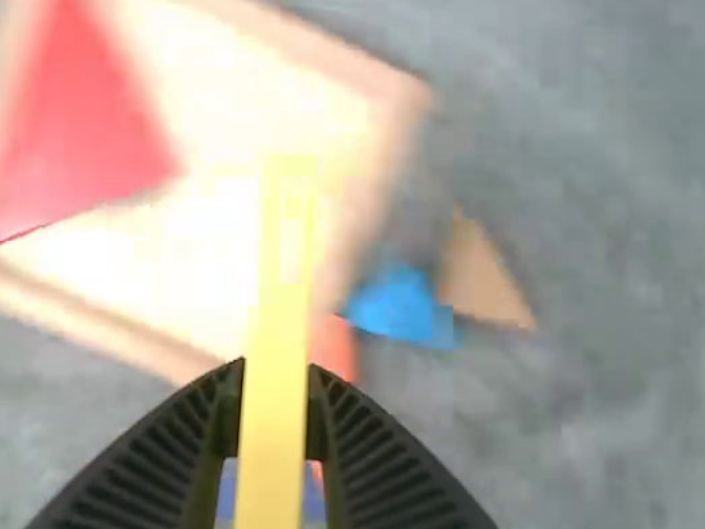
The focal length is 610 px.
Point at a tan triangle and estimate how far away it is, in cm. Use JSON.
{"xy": [478, 278], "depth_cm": 20.9}
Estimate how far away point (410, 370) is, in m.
0.22
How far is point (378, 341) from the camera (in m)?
0.21
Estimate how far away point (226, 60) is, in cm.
19.4
